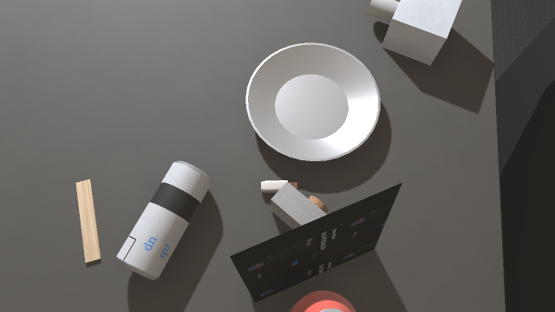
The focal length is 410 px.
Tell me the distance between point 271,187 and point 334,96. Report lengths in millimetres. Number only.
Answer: 161
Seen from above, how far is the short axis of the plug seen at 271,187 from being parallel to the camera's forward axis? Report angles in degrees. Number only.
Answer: 2
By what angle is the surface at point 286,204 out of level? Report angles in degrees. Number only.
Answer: 1
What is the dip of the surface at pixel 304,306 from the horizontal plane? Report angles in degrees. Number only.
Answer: 64
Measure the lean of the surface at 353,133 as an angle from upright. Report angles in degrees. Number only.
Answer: 58
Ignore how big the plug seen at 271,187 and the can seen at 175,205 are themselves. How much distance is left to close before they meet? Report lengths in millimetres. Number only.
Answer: 62
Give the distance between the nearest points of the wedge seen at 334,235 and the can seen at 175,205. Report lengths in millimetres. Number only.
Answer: 86
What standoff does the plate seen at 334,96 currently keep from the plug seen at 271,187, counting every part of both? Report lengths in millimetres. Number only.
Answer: 29
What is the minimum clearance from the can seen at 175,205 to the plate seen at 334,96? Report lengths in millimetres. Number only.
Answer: 83
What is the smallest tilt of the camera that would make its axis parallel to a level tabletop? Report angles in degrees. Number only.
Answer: 69
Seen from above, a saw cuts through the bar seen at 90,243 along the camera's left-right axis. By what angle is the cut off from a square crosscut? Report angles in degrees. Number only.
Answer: 17
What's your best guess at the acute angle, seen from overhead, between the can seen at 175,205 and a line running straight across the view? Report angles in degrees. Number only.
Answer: 65
